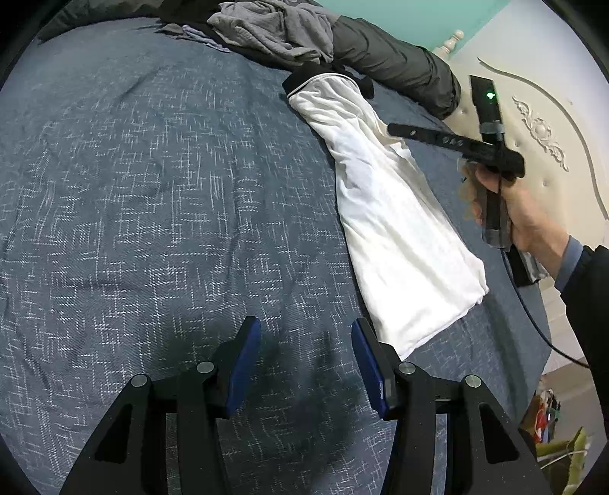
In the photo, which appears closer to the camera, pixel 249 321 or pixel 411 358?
pixel 249 321

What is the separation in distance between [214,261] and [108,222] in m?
0.07

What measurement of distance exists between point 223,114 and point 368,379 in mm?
243

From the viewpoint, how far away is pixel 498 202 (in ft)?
0.63

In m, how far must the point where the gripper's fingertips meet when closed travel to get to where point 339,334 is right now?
0.04

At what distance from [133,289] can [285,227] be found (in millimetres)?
111

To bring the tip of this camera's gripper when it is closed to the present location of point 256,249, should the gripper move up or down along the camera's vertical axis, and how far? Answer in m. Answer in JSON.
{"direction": "up", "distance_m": 0.039}

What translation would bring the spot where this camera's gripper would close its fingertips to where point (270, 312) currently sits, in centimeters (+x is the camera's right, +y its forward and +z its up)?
(-2.0, 0.6, 0.1)

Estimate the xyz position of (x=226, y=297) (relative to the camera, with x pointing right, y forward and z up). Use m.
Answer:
(-0.044, 0.127, -0.024)

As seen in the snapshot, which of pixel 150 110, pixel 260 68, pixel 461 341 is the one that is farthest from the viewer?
pixel 260 68

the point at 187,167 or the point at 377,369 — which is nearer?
the point at 377,369

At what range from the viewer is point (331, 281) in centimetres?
17.5

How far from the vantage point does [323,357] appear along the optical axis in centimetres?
14.4

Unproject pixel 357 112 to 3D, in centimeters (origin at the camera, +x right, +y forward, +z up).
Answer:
(6.8, 24.5, 18.1)

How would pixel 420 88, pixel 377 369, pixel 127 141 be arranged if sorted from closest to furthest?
pixel 377 369 → pixel 127 141 → pixel 420 88

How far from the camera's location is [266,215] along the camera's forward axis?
0.534 ft

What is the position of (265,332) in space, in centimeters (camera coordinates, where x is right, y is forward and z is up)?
(-2.3, 13.1, -4.4)

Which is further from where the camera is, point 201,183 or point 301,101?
point 301,101

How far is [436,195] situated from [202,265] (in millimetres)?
390

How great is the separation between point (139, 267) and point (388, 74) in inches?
37.79

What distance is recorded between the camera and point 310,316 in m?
0.15

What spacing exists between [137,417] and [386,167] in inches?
11.14

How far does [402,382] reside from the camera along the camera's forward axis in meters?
0.07

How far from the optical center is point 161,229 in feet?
0.39

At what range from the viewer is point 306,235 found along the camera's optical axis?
0.18m

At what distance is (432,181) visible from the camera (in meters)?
0.39

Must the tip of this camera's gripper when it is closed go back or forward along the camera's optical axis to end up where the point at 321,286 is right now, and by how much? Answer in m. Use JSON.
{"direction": "forward", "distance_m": 0.037}
